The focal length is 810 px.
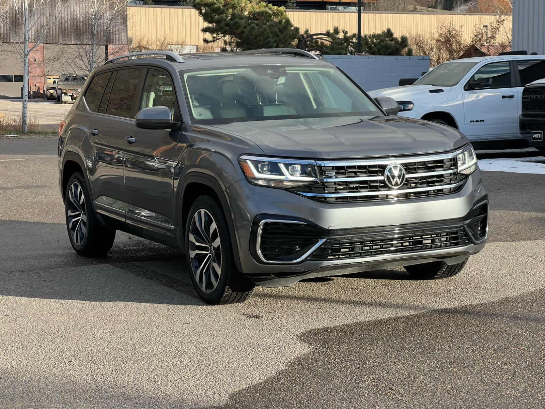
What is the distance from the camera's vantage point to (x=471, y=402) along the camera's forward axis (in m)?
3.92

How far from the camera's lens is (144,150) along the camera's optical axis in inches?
257

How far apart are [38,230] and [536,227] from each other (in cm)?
556

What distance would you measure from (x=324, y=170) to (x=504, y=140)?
38.5ft

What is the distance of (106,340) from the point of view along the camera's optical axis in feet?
16.7

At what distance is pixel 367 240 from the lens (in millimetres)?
5234

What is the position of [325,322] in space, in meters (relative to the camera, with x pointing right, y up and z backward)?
(0.35, -0.78, -5.36)

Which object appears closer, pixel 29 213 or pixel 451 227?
pixel 451 227

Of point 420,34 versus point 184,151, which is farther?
point 420,34

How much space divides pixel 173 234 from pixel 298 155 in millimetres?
1501

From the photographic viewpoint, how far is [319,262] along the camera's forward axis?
205 inches

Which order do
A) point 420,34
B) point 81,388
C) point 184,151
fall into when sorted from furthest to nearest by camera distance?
point 420,34 > point 184,151 > point 81,388

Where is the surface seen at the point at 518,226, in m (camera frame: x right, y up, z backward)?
(2.69, -0.24, -8.90)

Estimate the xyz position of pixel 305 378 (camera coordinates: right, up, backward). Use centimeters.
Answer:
(18, -92, -430)

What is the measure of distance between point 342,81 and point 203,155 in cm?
200

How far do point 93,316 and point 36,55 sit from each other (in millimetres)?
58288

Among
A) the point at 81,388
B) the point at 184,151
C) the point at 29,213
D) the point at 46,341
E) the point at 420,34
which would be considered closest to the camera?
the point at 81,388

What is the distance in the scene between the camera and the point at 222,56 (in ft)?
23.3

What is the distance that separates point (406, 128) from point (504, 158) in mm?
11235

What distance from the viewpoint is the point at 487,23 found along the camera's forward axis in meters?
72.0

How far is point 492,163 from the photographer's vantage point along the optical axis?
15750 mm

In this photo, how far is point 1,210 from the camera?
35.6 ft

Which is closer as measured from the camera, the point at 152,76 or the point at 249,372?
the point at 249,372
